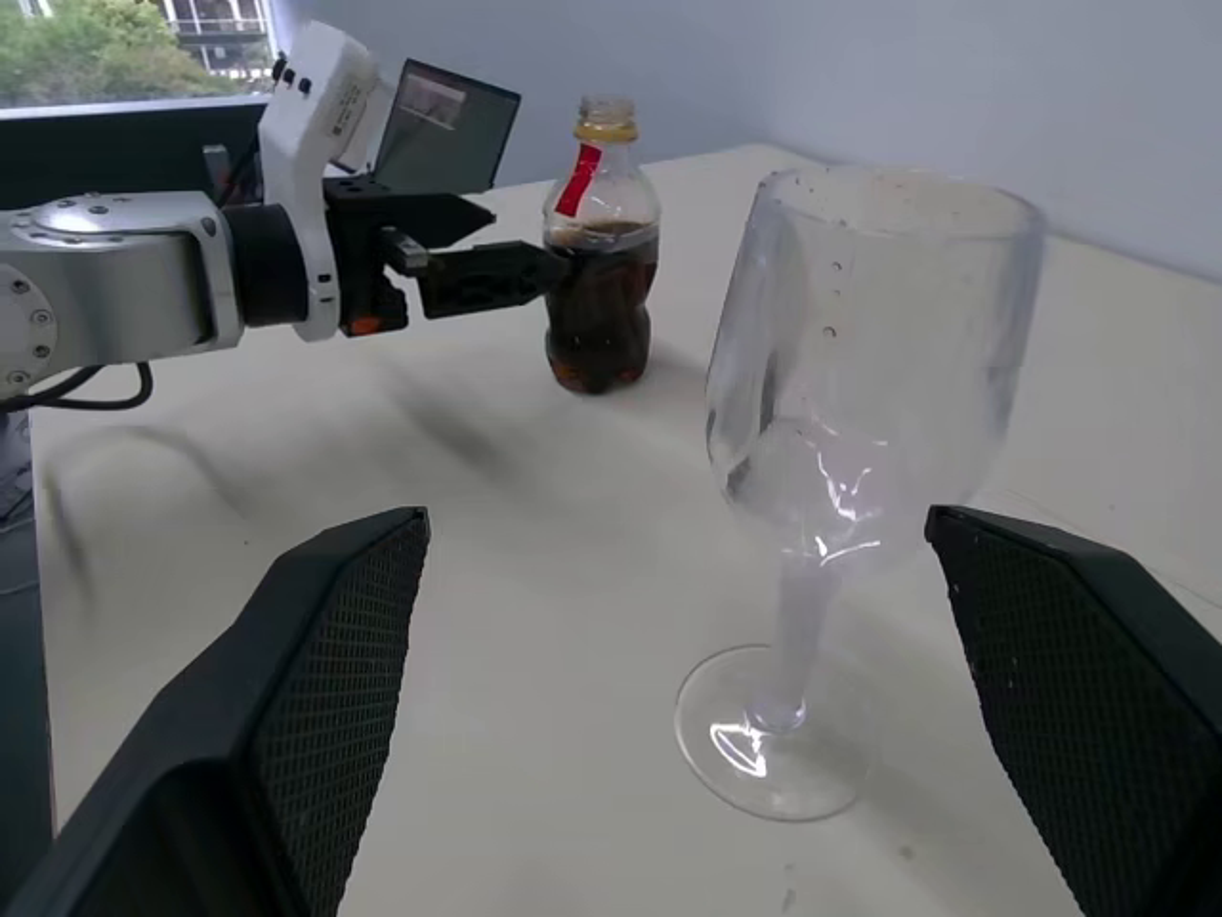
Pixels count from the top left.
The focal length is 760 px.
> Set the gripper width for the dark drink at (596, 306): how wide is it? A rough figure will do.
Around 5cm, I'd say.
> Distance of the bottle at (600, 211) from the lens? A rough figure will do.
38cm.
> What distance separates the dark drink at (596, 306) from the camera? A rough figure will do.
Depth: 40cm.
